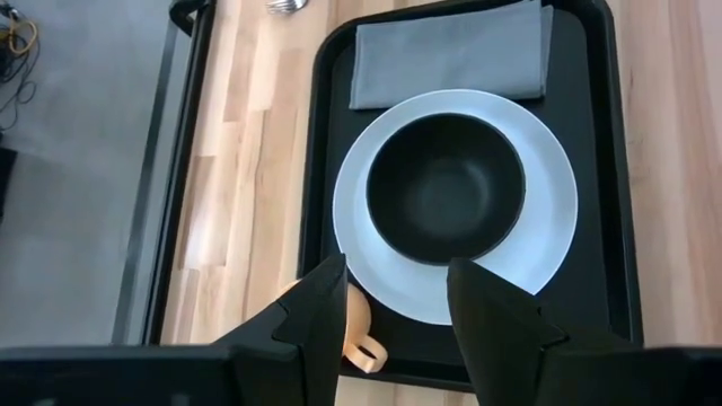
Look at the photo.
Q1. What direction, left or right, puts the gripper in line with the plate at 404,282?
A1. Looks like right.

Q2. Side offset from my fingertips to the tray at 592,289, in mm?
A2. 231 mm to the right, approximately.

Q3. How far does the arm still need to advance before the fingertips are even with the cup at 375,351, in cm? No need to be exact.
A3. About 23 cm along the axis.

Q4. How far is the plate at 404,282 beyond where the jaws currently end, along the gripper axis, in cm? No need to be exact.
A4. Looks like 28 cm.

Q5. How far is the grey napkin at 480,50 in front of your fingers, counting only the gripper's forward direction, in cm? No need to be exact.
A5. That'd be 40 cm.

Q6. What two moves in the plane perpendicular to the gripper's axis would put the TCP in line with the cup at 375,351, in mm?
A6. Move the gripper 1 mm to the right and 237 mm down.

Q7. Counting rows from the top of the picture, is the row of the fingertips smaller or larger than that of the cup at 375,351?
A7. The row number is smaller for the fingertips.

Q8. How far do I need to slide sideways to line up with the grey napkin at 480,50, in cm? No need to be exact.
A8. Something like 13 cm to the right.

